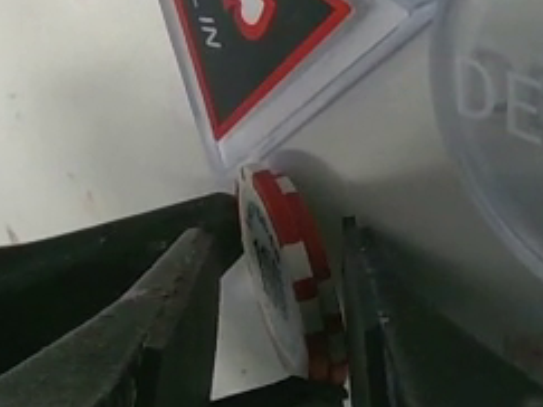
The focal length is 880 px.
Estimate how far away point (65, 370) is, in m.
0.086
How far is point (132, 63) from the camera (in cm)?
19.4
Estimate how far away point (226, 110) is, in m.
0.150
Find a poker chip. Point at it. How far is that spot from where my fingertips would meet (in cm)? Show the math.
Where the fingertips would meet: pixel (282, 246), depth ~ 14.9 cm
Poker chip: pixel (291, 269), depth ~ 13.9 cm
Ahead = object depth - fingertip depth = 13.9 - 14.9 = -1.0 cm
Right of the fingertips ~ 0.2 cm
Down from the fingertips ~ 0.2 cm
Straight-line distance = sqrt(ahead**2 + right**2 + down**2) = sqrt((-1.0)**2 + 0.2**2 + 0.2**2) = 1.0 cm
